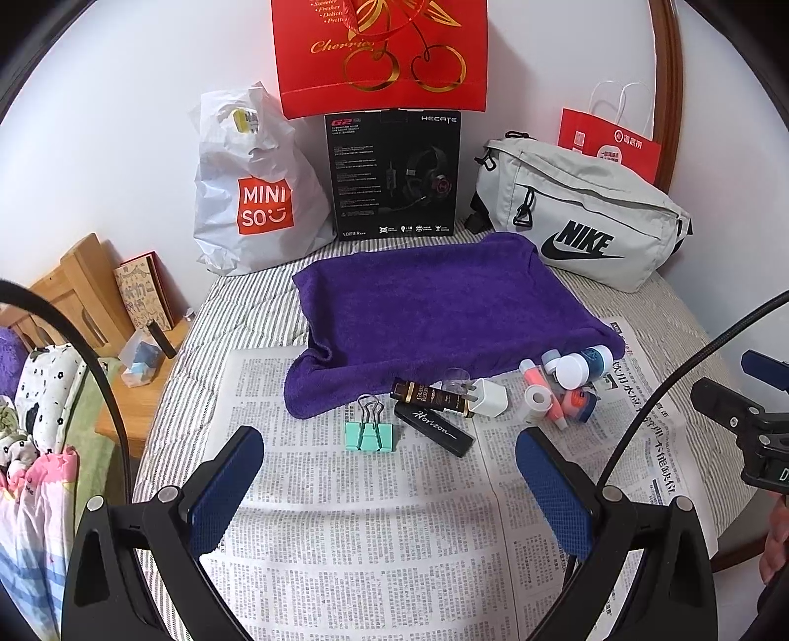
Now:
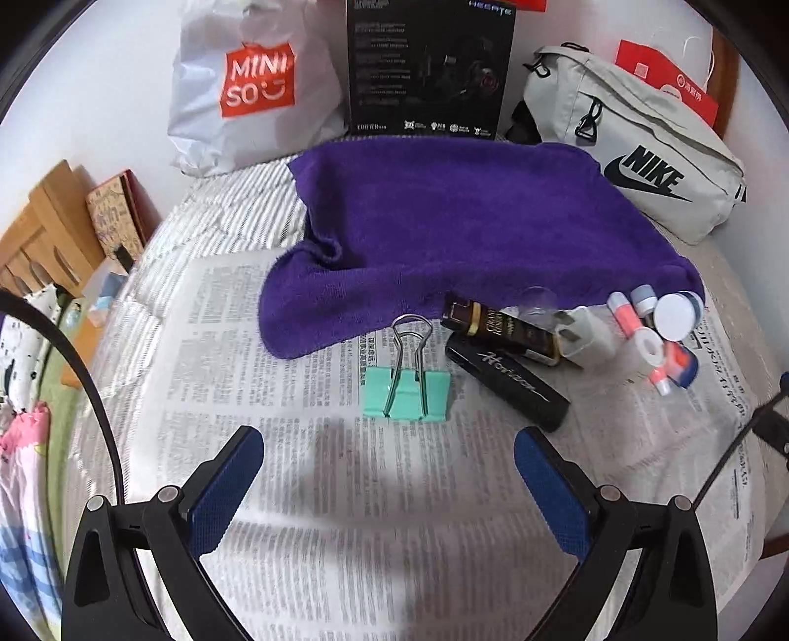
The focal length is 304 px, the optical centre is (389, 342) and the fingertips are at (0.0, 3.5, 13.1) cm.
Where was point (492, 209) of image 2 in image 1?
[443, 304]
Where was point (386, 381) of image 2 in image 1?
[358, 430]
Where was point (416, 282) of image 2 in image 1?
[378, 373]
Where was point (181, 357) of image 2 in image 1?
[233, 418]
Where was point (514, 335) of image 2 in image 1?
[435, 400]
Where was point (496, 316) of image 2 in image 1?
[424, 389]
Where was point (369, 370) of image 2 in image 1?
[348, 424]
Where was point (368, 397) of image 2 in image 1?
[348, 439]
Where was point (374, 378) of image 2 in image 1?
[351, 429]
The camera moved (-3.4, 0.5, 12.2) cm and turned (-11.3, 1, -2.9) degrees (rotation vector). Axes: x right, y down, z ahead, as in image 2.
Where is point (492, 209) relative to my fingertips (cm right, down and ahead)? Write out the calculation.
Same point in image 1: (443, 304)
Lens distortion: too large to triangulate
Depth ≈ 24.4 cm
Right of the camera ≈ 9.3 cm
Down from the camera ≈ -12.0 cm
Offset = (right, down, depth) − fingertips = (9.3, -12.0, 24.4) − (0.0, 3.5, 13.1) = (9.3, -15.5, 11.3) cm
Would closing now pinch that exact spot? no
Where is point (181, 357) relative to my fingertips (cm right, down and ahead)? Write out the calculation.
Same point in image 1: (233, 418)
Lens distortion: too large to triangulate
Depth ≈ 16.7 cm
Right of the camera ≈ -13.8 cm
Down from the camera ≈ 1.0 cm
Offset = (right, down, depth) − fingertips = (-13.8, 1.0, 16.7) − (0.0, 3.5, 13.1) = (-13.8, -2.5, 3.6) cm
Would closing now pinch that exact spot? no
